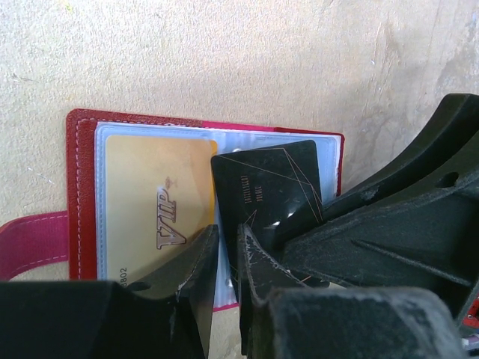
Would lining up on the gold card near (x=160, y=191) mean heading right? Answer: no
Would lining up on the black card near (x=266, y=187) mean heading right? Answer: yes
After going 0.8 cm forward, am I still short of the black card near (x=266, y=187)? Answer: yes
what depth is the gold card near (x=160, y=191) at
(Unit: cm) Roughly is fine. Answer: 13
